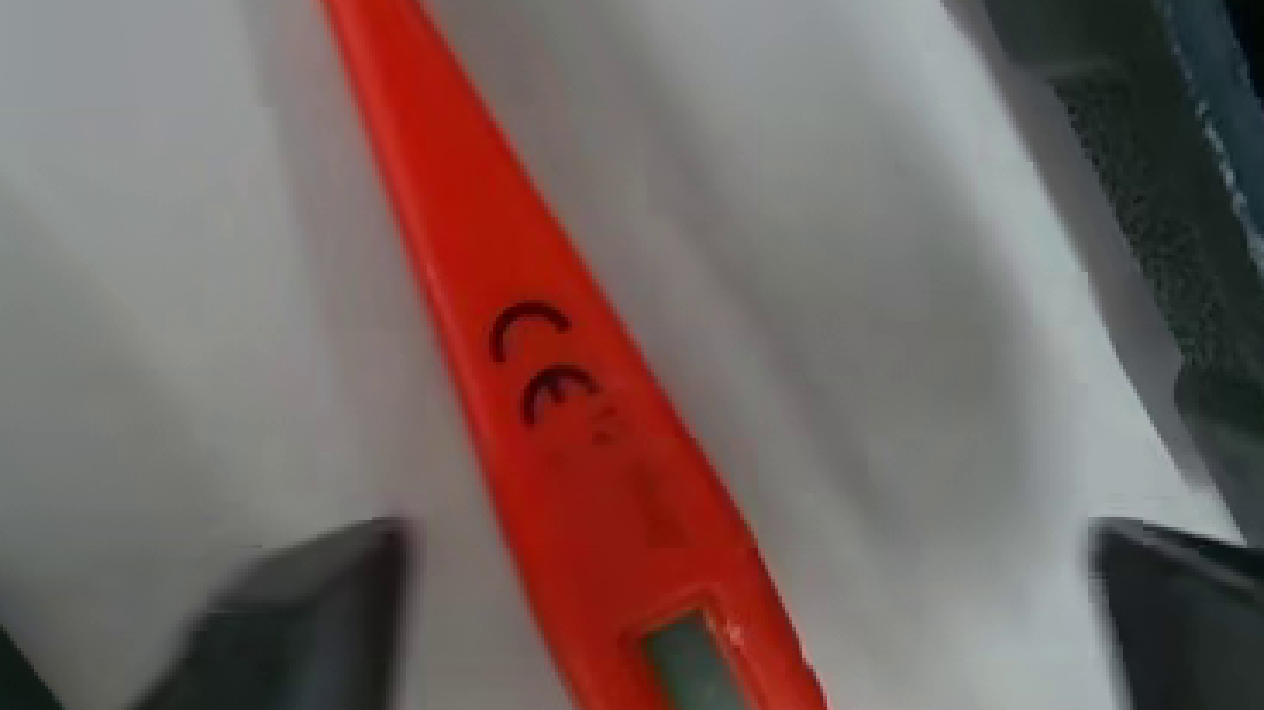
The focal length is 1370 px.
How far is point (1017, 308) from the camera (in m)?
0.11
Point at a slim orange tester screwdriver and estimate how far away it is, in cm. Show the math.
Position in the image: (659, 611)
Endpoints: (492, 485), (669, 401)
Size in the image = √((669 − 492)² + (485 − 401)²) = 196 px
Physical size ≈ 1.5 cm
Depth = focal length × physical size ÷ size in the image = 1370 × 1.5 ÷ 196 = 10.5 cm
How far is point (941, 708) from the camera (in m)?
0.12
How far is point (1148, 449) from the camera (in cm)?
11.8
